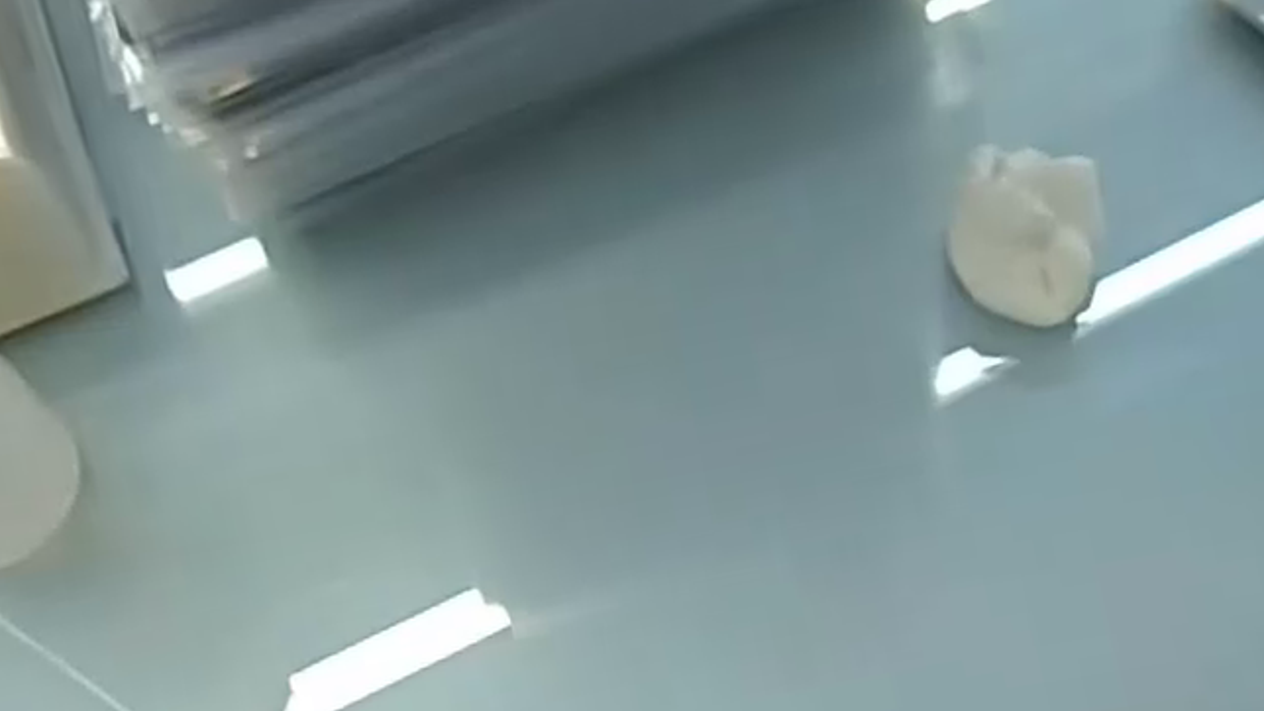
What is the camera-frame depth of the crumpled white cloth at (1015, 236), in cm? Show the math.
Opposite edges: (1026, 147), (1027, 326)
Physical size parallel to the image plane ≈ 5.8 cm
Size in pixels = √((1027 - 1026)² + (326 - 147)²) = 179 px
Focal length ≈ 1390 px
Distance = focal length · physical size / size in pixels = 1390 · 5.8 / 179 = 45.0 cm
